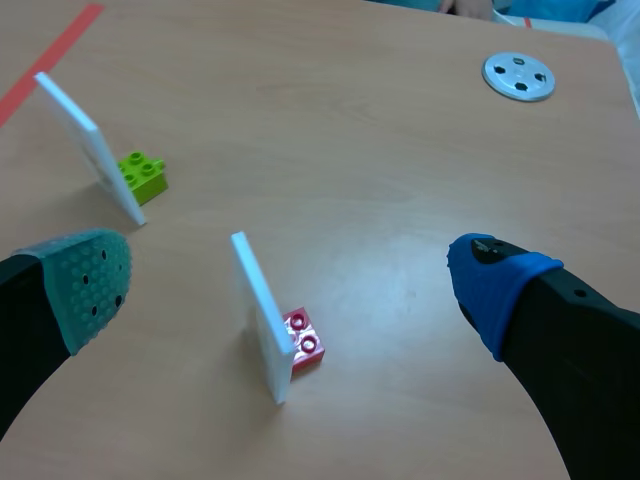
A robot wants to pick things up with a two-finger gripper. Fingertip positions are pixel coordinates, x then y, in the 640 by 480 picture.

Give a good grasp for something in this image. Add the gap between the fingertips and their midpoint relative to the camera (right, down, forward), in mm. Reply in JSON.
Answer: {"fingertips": [[66, 152], [109, 128]], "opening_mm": 30, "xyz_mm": [-155, -64, 252]}

